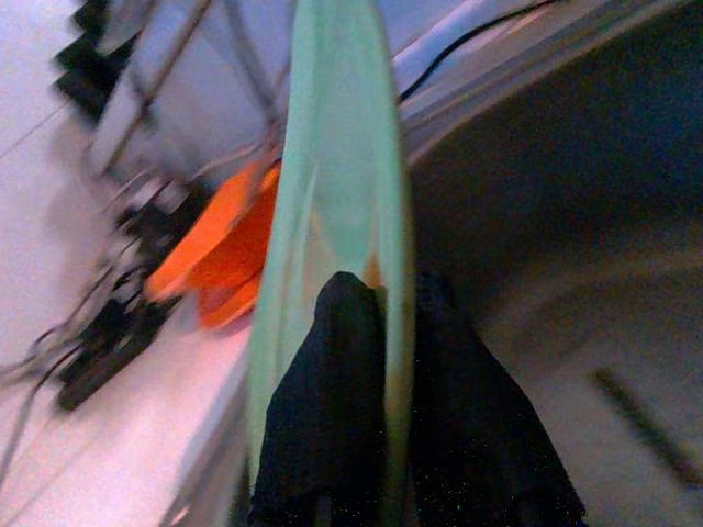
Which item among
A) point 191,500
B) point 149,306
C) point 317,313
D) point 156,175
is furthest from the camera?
point 156,175

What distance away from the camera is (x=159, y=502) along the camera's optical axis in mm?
267

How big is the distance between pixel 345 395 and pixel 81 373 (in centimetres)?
67.7

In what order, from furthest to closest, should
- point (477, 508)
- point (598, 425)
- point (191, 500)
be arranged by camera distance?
1. point (598, 425)
2. point (191, 500)
3. point (477, 508)

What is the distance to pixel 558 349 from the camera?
34.0 centimetres

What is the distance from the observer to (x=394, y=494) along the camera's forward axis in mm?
63

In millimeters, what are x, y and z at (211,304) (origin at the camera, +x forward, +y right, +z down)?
(436, -136, 47)

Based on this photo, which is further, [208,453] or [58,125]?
[58,125]

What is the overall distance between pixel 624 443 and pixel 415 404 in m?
0.274

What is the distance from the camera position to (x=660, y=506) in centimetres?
24.0

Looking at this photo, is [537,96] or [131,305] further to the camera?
[131,305]

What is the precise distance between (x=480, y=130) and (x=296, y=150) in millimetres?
181

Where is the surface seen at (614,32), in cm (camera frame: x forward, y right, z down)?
(25.4, 15.3, -13.0)

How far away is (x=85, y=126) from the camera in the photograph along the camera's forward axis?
0.747 meters

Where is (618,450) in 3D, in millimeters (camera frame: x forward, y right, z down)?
(269, 166, 119)

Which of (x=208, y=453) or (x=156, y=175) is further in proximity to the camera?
(x=156, y=175)

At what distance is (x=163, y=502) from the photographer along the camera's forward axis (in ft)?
0.863

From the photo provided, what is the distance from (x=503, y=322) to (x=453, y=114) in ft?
0.579

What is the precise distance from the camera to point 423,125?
0.370 m

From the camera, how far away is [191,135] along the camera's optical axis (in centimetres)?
64.2

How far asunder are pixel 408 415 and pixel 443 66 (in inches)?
15.45

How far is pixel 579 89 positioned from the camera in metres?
0.277
